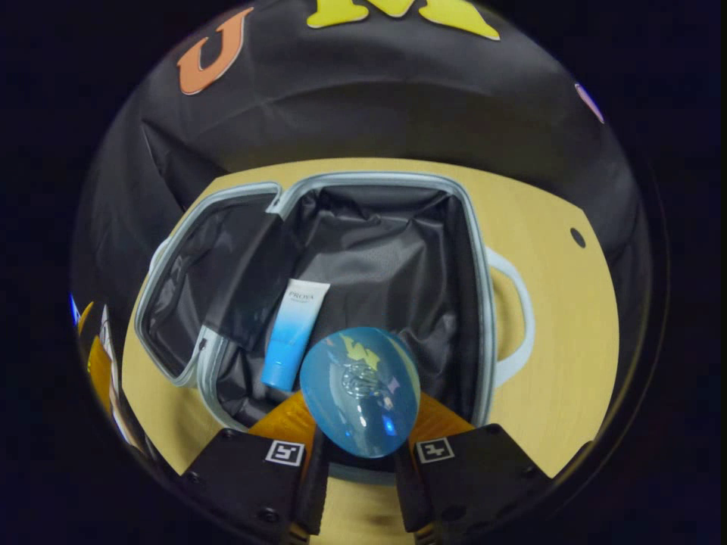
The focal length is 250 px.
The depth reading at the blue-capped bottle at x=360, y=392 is 3 in.
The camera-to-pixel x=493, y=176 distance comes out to 18 in.
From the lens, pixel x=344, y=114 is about 17 in away.
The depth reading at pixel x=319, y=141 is 19 in.
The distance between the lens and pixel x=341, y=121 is 17 in.
